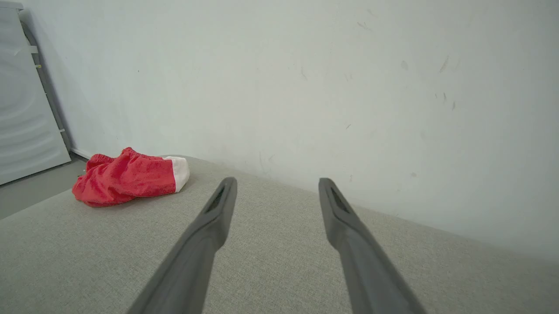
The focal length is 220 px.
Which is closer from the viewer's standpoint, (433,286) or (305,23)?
(433,286)

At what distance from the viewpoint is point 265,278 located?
243 mm

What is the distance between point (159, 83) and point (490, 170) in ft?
3.047

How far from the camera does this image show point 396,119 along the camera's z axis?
1.417 ft

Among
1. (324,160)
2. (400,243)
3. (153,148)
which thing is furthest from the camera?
(153,148)

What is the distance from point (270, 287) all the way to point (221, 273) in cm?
6.0

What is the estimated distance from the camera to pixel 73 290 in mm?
230

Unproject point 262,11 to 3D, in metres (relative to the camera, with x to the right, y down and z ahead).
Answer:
(-0.041, -0.372, 0.487)

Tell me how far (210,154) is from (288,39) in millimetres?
429

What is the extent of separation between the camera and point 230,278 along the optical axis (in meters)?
0.241

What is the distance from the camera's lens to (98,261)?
26.5cm

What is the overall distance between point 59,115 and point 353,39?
1771 millimetres

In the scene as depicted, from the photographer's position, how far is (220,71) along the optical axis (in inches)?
23.53

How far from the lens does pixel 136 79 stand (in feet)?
2.587

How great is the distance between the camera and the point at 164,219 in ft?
1.125

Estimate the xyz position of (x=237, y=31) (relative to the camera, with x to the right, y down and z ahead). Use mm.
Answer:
(-107, -357, 533)

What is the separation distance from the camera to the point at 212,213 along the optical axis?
0.085 m

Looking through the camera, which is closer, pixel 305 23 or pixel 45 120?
pixel 305 23

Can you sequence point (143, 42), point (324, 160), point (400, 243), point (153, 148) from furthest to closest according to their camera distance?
point (153, 148)
point (143, 42)
point (324, 160)
point (400, 243)

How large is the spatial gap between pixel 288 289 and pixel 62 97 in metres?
1.691

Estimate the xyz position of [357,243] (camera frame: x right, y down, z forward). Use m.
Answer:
(0.027, 0.024, 0.076)

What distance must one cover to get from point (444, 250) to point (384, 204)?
0.210 metres

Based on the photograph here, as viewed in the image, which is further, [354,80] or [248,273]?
[354,80]
